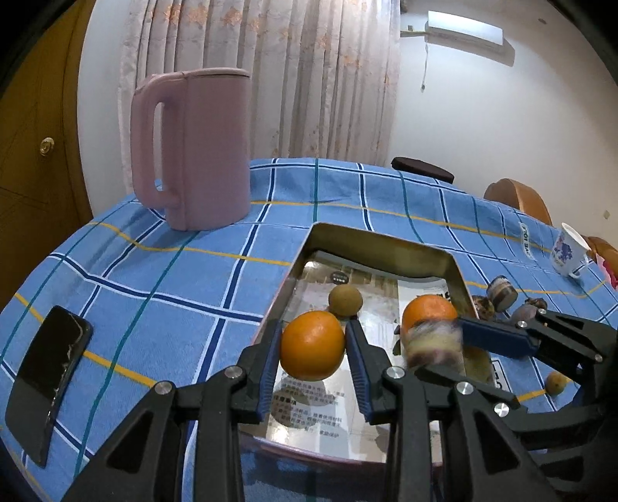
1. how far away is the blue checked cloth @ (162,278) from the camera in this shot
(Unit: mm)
206 mm
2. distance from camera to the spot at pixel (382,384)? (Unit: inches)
2.9 in
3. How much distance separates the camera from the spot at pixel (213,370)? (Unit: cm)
14.3 cm
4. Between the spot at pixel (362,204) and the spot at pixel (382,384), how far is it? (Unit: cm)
33.8 cm
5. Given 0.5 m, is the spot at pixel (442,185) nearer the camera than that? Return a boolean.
True
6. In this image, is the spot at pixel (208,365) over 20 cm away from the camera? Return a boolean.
False
